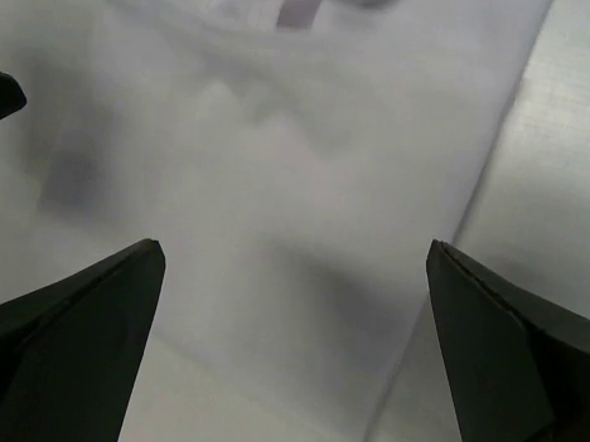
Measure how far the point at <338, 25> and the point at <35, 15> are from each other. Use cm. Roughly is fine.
The distance is about 21 centimetres.
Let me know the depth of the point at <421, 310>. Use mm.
Around 227 millimetres.
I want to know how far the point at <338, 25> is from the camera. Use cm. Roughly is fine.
It's about 23 centimetres away.
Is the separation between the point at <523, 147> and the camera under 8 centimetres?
No.
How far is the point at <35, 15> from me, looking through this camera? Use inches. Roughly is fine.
About 13 inches from the camera.
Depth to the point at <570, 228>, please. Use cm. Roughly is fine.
20 centimetres.
